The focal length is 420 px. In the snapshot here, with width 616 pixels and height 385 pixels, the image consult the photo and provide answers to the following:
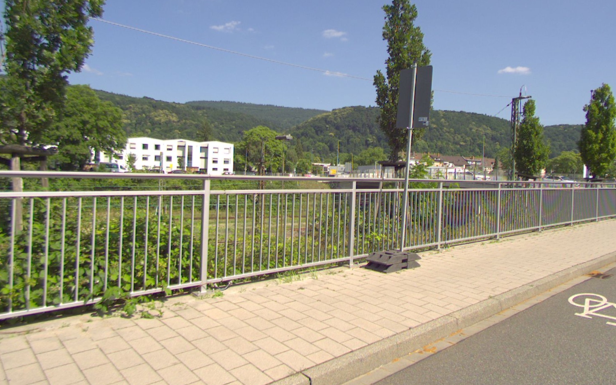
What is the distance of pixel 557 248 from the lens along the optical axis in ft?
27.8

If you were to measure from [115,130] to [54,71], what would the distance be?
78.4 m

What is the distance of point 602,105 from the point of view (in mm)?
18275

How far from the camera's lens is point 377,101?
954cm

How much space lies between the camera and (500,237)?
31.2 ft

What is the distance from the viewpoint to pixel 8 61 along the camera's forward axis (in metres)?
4.55

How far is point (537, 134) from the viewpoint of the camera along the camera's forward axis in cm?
1367

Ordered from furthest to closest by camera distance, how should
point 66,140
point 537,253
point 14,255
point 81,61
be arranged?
point 66,140
point 537,253
point 81,61
point 14,255

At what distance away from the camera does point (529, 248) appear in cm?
829

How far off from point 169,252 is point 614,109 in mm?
37465

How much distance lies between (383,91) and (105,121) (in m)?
76.1

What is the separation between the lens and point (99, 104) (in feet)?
246

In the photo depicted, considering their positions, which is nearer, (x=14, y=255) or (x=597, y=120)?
(x=14, y=255)

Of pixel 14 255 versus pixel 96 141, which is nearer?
pixel 14 255

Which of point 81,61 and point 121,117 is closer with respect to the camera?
point 81,61

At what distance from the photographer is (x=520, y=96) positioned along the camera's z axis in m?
33.7

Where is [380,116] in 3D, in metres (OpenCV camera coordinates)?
(1.64, -1.67, 9.44)

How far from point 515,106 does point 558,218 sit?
25312mm

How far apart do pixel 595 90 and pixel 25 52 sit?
69.6 ft

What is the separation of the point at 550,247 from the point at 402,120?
4.46 m

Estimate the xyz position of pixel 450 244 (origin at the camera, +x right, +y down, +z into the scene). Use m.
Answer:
(2.81, 0.98, 8.25)

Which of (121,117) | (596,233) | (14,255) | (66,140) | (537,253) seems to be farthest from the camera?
(121,117)

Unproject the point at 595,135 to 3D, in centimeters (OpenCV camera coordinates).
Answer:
(1250, -238, 1807)
